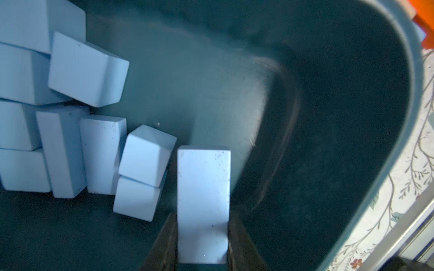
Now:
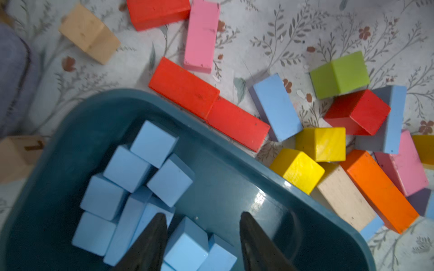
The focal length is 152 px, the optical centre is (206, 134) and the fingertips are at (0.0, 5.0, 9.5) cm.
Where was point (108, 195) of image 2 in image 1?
[7, 119]
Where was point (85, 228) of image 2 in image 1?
[7, 168]
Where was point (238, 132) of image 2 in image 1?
out of view
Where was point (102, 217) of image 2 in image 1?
[17, 148]
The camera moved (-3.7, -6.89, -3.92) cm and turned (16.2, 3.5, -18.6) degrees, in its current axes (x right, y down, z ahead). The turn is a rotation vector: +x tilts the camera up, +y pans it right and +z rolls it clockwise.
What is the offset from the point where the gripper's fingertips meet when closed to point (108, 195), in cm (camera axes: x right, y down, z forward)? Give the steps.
Same point in image 1: (7, 119)
Lens distortion: small
Corrected for the turn = (7, 119) rotated by (-16.2, -3.5, 18.6) degrees = (0, 95)
Parallax in x = 0 - 108 = -108 px
Pixels from centre = 0 - 206 = -206 px
Depth = (focal length * move right - pixels from centre * move ahead) / parallax = (152 * (-3.7) - (-206) * (-3.92)) / (-108) = (-562.4 - 807.52) / (-108) = -1369.92 / (-108) = 12.7 cm
Right of the camera ≈ -8.1 cm
Down from the camera ≈ 4.8 cm
From the fingertips = (right, down, depth) - fingertips = (-8.1, 4.8, 12.7) - (0.0, 5.0, 9.5) = (-8.1, -0.2, 3.2) cm
Would the fingertips close on that exact spot? no
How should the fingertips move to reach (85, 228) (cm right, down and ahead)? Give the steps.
Same point in image 1: (7, 168)
Lens distortion: small
Corrected for the turn = (7, 168) rotated by (-16.2, -3.5, 18.6) degrees = (-39, 142)
Parallax in x = -39 - 85 = -124 px
Pixels from centre = -39 - 206 = -245 px
Depth = (focal length * move right - pixels from centre * move ahead) / parallax = (152 * (-3.7) - (-245) * (-3.92)) / (-124) = (-562.4 - 960.4) / (-124) = -1522.8 / (-124) = 12.3 cm
Right of the camera ≈ -9.8 cm
Down from the camera ≈ 7.2 cm
From the fingertips = (right, down, depth) - fingertips = (-9.8, 7.2, 12.3) - (0.0, 5.0, 9.5) = (-9.8, 2.2, 2.8) cm
Would the fingertips close on that exact spot? no
